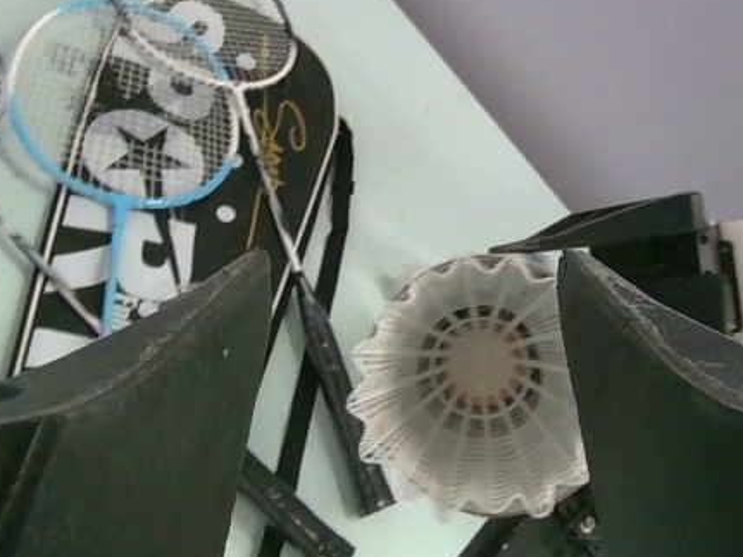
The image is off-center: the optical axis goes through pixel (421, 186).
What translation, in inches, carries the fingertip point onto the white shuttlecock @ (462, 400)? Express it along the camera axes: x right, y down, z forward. [0.5, 1.6, 1.5]
